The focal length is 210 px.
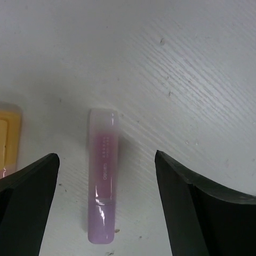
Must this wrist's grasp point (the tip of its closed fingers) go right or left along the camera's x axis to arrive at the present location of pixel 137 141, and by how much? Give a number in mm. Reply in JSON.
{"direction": "right", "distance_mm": 23}

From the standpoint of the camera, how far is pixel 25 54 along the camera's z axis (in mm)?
157

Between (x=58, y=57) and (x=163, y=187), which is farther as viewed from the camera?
(x=58, y=57)

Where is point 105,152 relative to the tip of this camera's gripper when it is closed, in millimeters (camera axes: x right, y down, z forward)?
(-4, 0, 24)

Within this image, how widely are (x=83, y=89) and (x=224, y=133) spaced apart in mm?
127

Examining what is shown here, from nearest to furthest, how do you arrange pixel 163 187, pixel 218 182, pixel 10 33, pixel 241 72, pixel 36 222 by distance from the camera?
pixel 36 222 → pixel 163 187 → pixel 10 33 → pixel 241 72 → pixel 218 182

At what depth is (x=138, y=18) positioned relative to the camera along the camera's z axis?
0.527 ft

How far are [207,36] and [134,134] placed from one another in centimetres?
9.6

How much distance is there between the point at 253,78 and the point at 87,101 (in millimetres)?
139

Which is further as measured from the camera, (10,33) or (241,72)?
(241,72)

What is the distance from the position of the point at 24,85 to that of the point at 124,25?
3.57 inches

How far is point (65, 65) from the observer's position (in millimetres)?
162

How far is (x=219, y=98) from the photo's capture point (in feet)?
0.596

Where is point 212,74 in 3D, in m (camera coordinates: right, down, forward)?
(0.069, -0.044, 0.176)

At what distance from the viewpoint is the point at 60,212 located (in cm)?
18.8

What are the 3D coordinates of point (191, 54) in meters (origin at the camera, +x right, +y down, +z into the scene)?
(0.051, -0.059, 0.171)

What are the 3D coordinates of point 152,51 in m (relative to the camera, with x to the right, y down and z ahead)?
(0.019, -0.060, 0.167)

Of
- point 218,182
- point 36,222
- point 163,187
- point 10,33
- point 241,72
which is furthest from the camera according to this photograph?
point 218,182

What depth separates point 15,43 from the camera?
0.505 feet

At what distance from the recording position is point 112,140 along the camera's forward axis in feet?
0.566

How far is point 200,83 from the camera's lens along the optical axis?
17.7 centimetres

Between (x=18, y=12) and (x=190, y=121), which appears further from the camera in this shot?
(x=190, y=121)

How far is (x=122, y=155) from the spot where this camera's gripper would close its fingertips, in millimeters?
36

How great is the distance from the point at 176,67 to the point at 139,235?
15.8 centimetres

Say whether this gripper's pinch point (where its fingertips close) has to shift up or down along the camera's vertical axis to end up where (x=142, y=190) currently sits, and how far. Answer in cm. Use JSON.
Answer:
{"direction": "down", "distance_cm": 3.6}

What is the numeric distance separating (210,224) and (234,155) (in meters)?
0.144

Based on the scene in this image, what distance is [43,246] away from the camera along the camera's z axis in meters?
0.194
